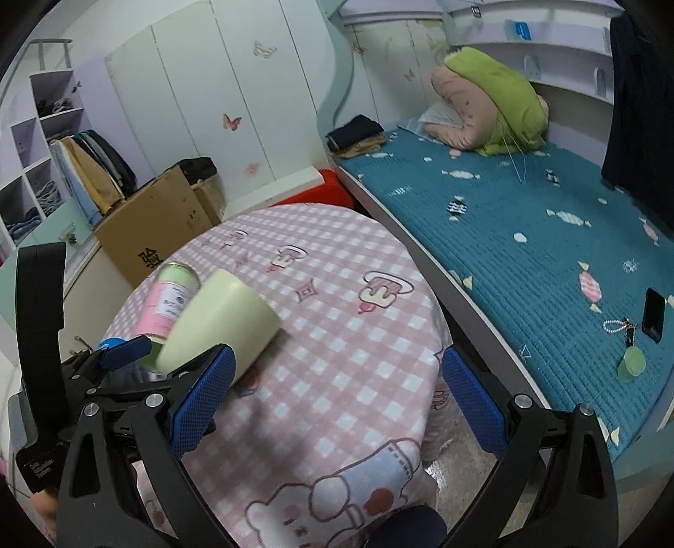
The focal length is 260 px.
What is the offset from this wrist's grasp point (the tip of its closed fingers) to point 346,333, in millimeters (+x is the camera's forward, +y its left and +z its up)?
(91, -7, -14)

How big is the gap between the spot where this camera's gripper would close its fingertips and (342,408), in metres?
0.07

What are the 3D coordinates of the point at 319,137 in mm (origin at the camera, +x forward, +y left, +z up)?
(1520, 109, 884)

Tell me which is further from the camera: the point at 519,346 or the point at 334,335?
the point at 519,346

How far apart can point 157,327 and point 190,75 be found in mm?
1632

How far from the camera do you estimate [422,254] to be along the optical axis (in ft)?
2.39

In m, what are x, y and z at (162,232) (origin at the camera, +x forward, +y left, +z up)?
(0.906, 0.730, 0.175)

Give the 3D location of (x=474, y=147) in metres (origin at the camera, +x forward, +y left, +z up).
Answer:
(1.048, -0.679, 0.627)

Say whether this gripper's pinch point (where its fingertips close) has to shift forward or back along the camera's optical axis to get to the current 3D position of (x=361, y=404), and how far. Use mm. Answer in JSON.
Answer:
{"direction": "forward", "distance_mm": 40}

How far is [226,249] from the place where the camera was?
1.329 ft

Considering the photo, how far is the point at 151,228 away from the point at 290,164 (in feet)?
3.28

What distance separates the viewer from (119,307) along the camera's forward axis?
0.88 meters

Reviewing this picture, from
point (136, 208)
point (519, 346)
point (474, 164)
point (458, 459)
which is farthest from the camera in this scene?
point (474, 164)

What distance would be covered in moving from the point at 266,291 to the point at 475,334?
19.87 inches

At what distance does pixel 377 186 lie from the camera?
3.394 ft

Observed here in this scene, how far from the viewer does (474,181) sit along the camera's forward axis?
870mm

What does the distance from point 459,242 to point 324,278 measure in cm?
52.1

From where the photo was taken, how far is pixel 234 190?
156.5cm

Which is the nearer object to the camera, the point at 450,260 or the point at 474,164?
the point at 450,260

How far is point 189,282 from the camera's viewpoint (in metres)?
0.30

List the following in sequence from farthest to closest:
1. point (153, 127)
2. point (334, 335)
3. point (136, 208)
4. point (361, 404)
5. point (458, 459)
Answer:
point (153, 127)
point (136, 208)
point (458, 459)
point (334, 335)
point (361, 404)

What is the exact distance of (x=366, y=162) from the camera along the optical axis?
1.27 metres

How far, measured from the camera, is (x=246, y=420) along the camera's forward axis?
0.18 metres

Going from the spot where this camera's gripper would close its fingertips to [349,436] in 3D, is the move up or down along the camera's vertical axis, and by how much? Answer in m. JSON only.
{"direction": "down", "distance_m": 0.074}

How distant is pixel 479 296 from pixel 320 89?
4.910 ft

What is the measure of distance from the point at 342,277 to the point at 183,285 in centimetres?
20.0

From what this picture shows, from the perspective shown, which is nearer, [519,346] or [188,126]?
[519,346]
